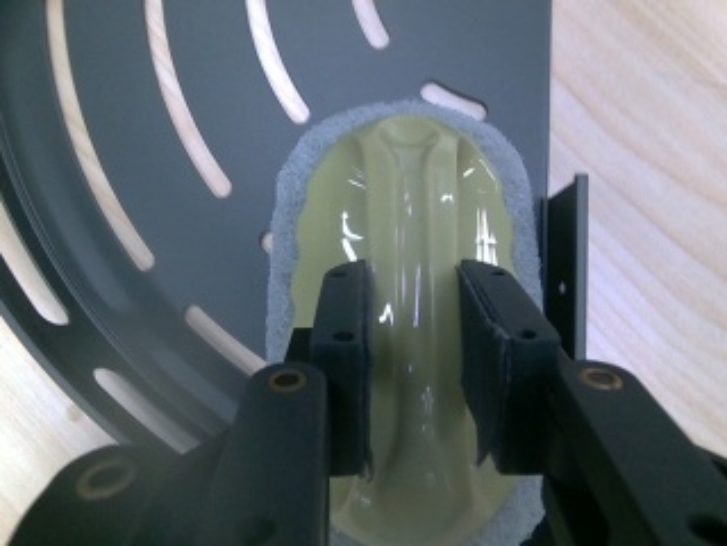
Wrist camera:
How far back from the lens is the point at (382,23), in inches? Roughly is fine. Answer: I'd estimate 7 inches.
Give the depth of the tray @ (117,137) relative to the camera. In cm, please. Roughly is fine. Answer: That's 19 centimetres.
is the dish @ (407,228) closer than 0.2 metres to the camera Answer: yes
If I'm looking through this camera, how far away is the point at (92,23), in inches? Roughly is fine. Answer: Its depth is about 8 inches.
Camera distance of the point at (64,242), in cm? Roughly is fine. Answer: Depth: 19 centimetres.
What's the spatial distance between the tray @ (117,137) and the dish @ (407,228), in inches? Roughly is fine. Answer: Around 6 inches, point to point.
